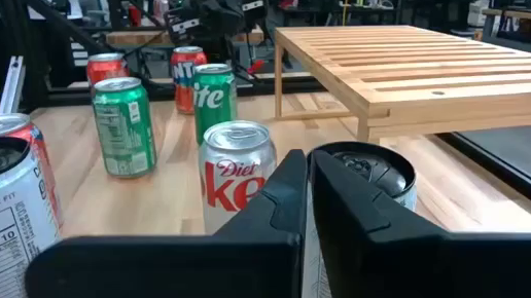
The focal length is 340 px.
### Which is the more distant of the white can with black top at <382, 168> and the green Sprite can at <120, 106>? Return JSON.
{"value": "green Sprite can"}

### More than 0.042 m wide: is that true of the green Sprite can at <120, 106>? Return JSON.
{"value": true}

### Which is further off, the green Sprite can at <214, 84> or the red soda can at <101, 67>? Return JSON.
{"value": "red soda can"}

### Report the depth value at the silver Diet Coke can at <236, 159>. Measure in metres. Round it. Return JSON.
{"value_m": 0.25}

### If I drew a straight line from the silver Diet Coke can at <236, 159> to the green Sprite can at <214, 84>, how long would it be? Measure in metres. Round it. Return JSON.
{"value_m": 0.23}

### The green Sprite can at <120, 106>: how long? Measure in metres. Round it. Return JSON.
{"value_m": 0.13}

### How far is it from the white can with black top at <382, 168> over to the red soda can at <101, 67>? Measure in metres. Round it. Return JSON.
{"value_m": 0.53}

